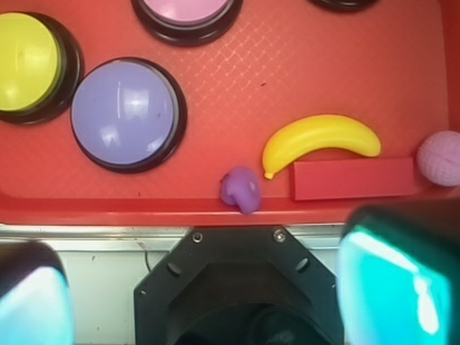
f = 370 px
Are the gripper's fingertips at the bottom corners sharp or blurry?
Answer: Blurry
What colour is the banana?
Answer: Yellow
What width must the gripper clear to close on the purple button at pixel 127,111, in metres?
Answer: Approx. 0.075 meters.
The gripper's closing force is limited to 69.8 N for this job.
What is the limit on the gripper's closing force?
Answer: The gripper's closing force is limited to 69.8 N.
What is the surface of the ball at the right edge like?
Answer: Dimpled or bumpy
